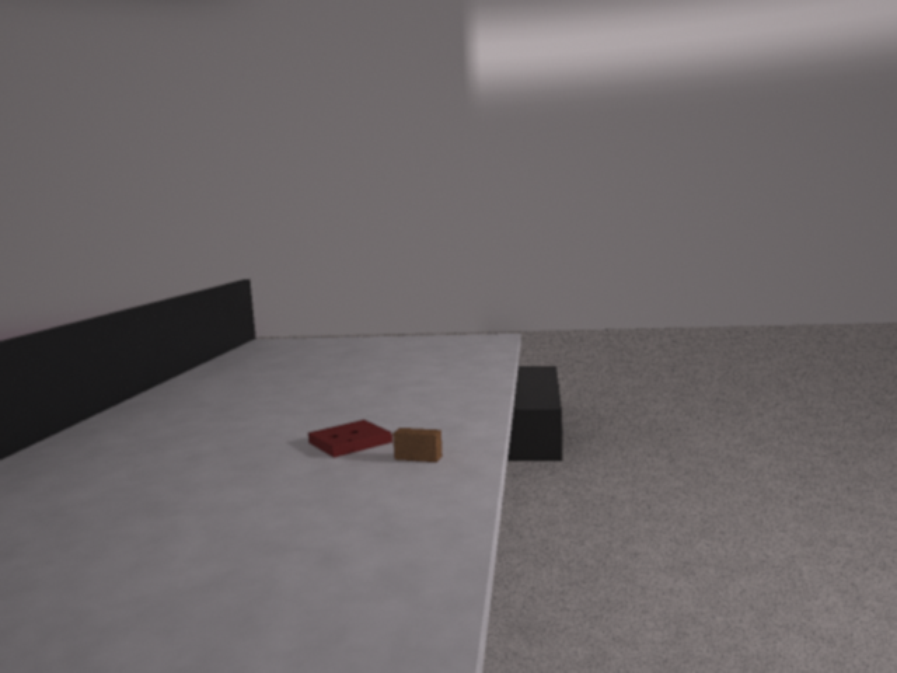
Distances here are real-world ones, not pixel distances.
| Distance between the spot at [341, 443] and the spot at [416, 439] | 14.6 centimetres |
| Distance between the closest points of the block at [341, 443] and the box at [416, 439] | 6.1 centimetres |
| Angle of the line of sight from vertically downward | 80 deg |
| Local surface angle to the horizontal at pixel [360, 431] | 1 deg |
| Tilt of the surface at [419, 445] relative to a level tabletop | 90 deg |
